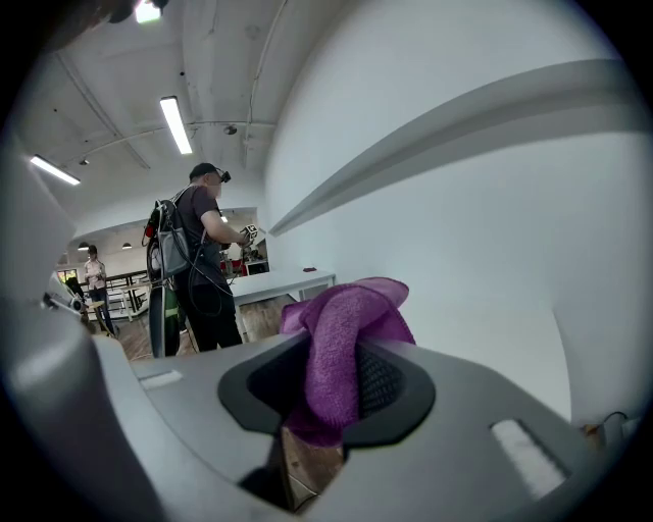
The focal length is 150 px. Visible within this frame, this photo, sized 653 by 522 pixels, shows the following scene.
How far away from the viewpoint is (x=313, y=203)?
152.1cm

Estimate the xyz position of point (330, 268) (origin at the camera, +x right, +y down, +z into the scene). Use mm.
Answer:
(4, 111, 1438)

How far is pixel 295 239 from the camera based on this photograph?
217.3 cm

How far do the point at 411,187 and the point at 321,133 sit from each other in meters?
0.801

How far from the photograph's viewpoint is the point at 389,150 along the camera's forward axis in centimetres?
63.8

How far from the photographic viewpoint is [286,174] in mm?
1723

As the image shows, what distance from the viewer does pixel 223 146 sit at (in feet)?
7.291

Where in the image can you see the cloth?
(342, 341)

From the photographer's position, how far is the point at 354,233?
1066mm

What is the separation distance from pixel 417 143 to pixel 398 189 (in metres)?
0.241

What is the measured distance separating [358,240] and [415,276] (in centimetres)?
46.3

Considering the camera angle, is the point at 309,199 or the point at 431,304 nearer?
the point at 431,304

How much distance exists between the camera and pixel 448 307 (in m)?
0.556

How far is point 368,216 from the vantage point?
923mm

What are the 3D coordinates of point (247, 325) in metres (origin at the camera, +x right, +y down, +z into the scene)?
(-1.202, 1.010, 1.981)

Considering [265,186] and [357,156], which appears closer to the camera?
[357,156]

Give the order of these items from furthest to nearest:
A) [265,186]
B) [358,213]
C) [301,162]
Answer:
[265,186] → [301,162] → [358,213]

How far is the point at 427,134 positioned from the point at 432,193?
0.259 metres
